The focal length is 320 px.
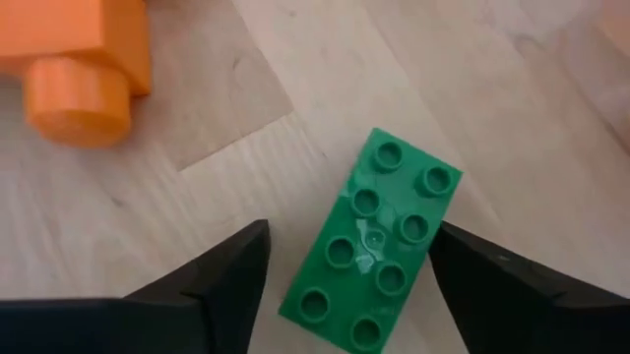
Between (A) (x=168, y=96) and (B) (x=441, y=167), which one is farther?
(A) (x=168, y=96)

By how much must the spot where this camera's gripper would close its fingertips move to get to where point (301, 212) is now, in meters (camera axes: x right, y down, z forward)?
(-0.016, -0.007, 0.004)

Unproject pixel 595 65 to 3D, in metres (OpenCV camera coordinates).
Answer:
(0.111, -0.045, 0.126)

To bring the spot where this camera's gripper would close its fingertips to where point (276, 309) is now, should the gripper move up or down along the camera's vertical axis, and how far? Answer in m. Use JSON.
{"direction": "down", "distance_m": 0.025}

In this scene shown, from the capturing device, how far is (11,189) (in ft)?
0.354

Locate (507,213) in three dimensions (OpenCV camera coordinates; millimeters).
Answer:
(71, 13, 118)

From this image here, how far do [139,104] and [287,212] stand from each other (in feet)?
0.217

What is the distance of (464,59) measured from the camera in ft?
0.411

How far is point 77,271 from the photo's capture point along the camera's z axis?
0.347ft

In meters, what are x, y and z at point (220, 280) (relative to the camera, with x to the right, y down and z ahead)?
(-0.020, 0.021, 0.066)

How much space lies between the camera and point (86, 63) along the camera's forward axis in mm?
91

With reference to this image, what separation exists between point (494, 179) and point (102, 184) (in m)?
0.141

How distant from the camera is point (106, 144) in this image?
105mm

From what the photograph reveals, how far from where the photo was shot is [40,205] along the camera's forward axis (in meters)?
0.108

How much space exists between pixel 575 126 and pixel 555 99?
13 mm

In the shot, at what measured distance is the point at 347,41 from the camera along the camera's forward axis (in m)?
0.123

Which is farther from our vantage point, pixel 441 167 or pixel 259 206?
pixel 259 206

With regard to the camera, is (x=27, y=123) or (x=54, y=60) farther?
(x=27, y=123)

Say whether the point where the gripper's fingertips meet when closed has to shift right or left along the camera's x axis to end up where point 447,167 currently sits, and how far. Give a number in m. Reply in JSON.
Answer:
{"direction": "right", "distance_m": 0.027}

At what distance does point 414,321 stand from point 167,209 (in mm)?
94

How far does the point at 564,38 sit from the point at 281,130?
0.390 ft

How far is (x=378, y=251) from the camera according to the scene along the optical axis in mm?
89

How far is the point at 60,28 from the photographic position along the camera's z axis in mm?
87

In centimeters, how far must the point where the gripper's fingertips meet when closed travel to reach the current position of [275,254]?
2.6

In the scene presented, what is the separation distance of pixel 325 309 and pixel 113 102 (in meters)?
0.086
